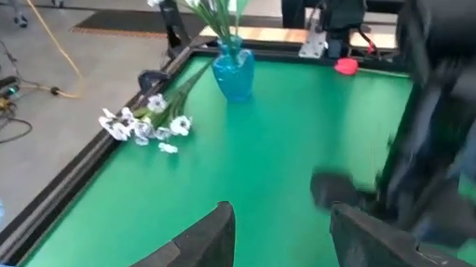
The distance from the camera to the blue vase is 57.3 cm.
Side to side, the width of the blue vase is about 8.1 cm.
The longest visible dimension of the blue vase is 12.7 cm.
